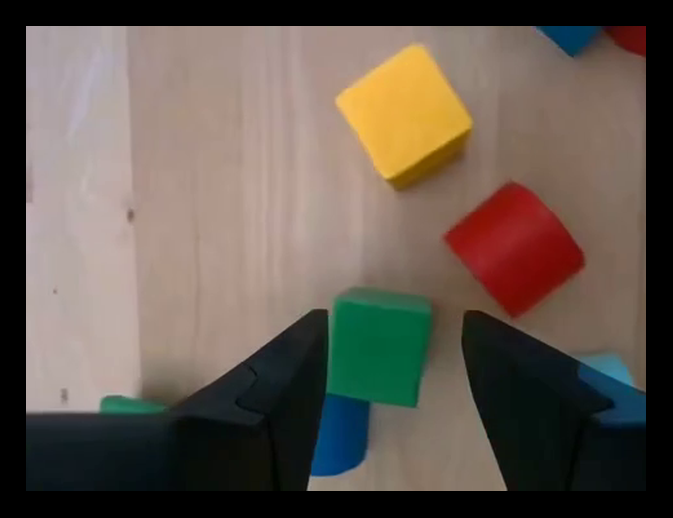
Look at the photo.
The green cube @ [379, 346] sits 0.12 m from the camera.
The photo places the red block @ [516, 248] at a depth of 0.12 m.
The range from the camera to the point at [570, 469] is 0.06 m.
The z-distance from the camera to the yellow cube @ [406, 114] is 0.12 m.
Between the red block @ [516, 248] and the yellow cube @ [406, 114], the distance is 0.05 m.
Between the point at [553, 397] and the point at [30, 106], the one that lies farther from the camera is the point at [30, 106].
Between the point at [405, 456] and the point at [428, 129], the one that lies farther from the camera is the point at [405, 456].
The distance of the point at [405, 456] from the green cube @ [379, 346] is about 0.06 m.
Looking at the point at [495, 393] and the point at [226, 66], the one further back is the point at [226, 66].
